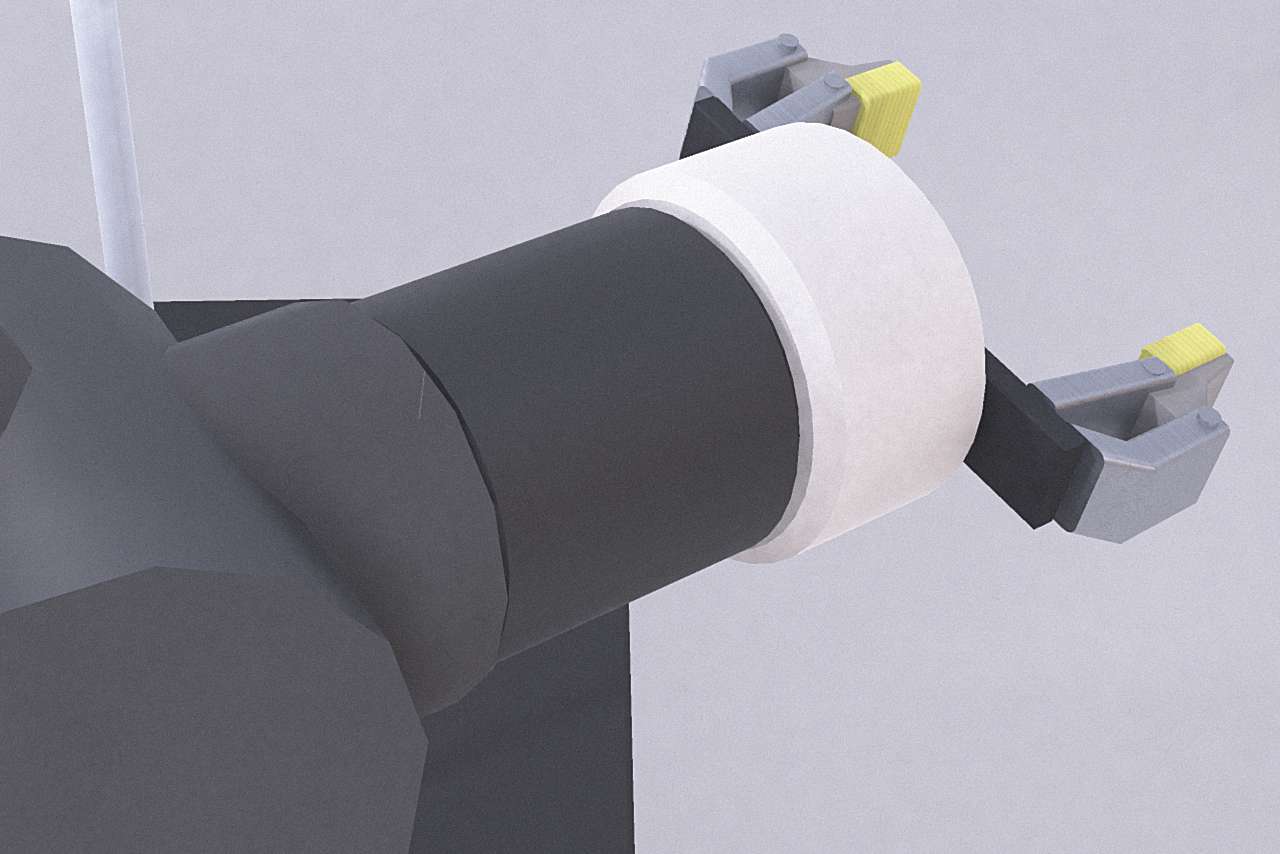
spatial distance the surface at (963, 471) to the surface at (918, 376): 1526mm
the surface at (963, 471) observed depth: 2025mm
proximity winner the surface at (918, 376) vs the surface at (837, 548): The surface at (918, 376)
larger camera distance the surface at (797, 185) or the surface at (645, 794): The surface at (645, 794)
